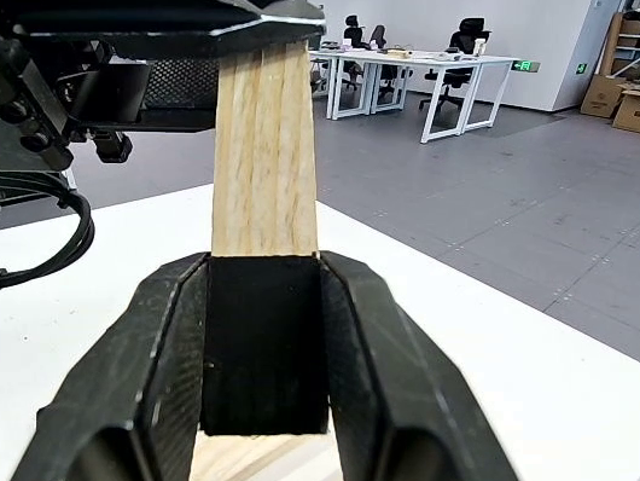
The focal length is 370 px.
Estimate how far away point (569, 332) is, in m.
0.368
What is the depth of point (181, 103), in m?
0.144
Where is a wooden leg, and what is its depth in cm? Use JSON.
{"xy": [265, 193], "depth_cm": 10.2}
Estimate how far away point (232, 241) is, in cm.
9.8
